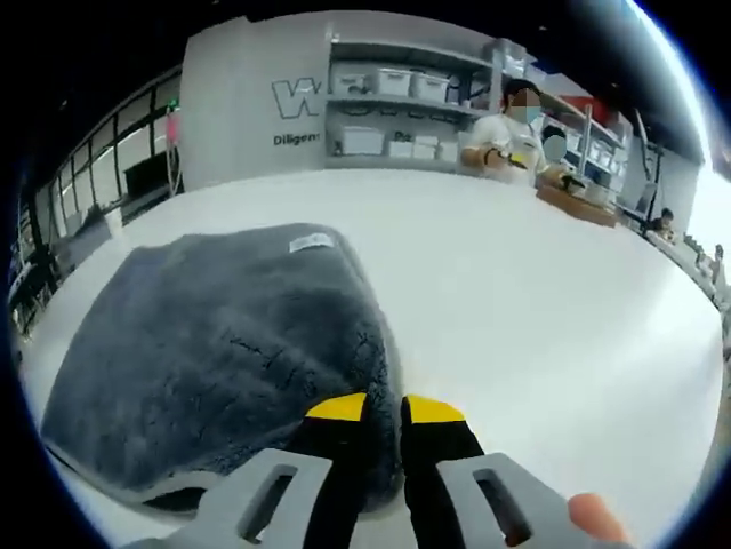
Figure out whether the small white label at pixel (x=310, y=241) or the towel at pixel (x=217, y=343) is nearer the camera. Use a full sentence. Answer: Between the towel at pixel (x=217, y=343) and the small white label at pixel (x=310, y=241), the lens is nearest to the towel.
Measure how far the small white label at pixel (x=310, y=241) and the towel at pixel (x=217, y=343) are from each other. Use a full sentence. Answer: The towel at pixel (x=217, y=343) lies at a distance from the small white label at pixel (x=310, y=241) of about 15.8 centimetres.
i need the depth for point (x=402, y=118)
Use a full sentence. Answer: Along the camera's viewing axis, point (x=402, y=118) is 212.6 centimetres out.
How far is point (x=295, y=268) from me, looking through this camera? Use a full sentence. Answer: The z-distance from the camera to point (x=295, y=268) is 20.9 centimetres.
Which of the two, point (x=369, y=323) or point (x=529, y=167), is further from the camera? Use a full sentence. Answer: Of point (x=369, y=323) and point (x=529, y=167), the one with the larger depth is point (x=529, y=167).
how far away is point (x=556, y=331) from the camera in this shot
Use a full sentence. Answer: Along the camera's viewing axis, point (x=556, y=331) is 17.6 centimetres out.
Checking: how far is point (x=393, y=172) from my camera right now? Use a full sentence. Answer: Point (x=393, y=172) sits 85.9 centimetres from the camera.
